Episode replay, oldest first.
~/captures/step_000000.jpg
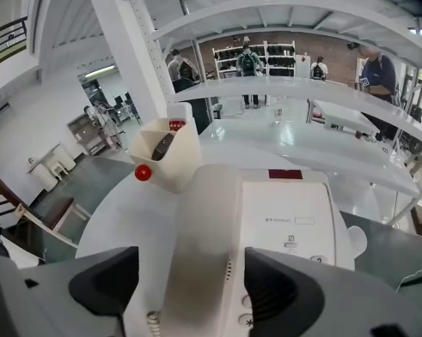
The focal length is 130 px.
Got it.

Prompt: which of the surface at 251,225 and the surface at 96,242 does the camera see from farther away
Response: The surface at 96,242 is further.

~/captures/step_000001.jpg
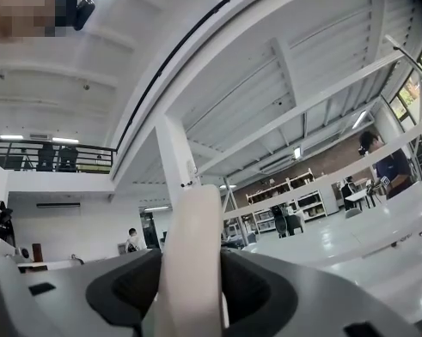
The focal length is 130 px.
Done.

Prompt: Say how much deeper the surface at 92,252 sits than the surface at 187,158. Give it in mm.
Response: It's 929 mm deeper.

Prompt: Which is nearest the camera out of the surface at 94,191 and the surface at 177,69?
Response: That would be the surface at 177,69.

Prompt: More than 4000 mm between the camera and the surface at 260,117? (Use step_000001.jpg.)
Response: no

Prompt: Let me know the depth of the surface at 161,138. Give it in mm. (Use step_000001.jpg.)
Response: That's 1343 mm.

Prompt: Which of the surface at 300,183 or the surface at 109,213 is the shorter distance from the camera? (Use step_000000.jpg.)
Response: The surface at 300,183, by the look of it.

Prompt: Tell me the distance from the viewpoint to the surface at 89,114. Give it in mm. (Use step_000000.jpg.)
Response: The depth is 2269 mm.

